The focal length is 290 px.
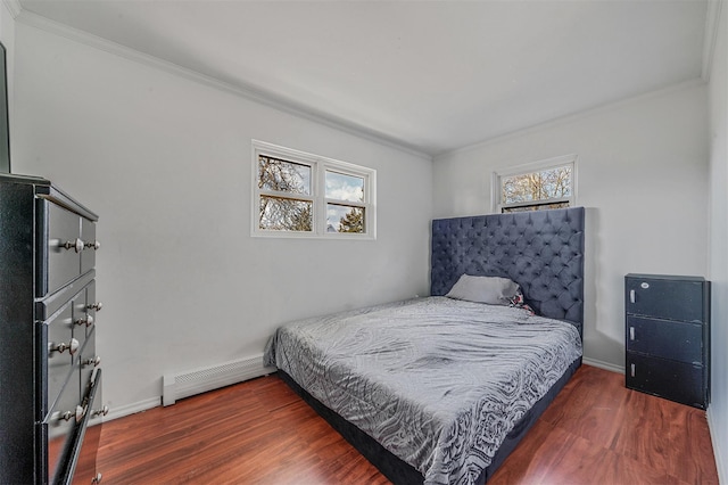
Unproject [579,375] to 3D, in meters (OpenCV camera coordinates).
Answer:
(1.88, 1.16, 2.56)

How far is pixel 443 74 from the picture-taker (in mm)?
2199

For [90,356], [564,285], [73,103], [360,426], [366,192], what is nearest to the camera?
[90,356]

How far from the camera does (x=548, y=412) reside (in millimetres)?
1977

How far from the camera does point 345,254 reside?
10.3ft

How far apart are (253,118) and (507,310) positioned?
290cm

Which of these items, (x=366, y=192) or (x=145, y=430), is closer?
(x=145, y=430)

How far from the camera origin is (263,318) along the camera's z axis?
2531mm

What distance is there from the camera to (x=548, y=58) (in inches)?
79.1

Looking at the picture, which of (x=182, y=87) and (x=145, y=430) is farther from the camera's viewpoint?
(x=182, y=87)

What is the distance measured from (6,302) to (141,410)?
6.06 feet

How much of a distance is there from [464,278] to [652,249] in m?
1.63

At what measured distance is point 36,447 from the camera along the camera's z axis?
65cm

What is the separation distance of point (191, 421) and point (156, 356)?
20.7 inches

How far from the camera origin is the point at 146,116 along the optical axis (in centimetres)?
204

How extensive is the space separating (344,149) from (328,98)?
650mm

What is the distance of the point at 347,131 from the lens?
10.4 ft

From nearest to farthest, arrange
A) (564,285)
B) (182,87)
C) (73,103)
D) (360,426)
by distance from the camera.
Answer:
(360,426), (73,103), (182,87), (564,285)

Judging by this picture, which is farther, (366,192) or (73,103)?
(366,192)

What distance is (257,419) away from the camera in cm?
191

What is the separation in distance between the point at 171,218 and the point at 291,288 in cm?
111

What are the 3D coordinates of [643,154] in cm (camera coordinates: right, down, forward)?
(240, -76, 252)

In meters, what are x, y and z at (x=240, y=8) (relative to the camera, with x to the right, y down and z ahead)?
(-0.68, -1.29, 1.62)
